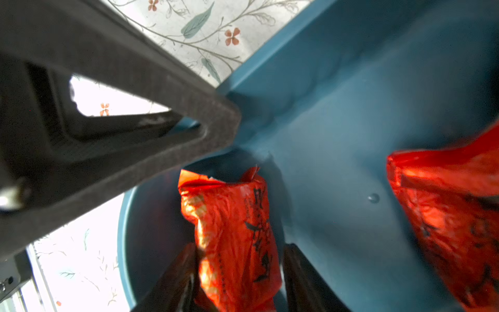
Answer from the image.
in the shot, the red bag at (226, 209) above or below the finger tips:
above
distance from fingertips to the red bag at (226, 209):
27 millimetres
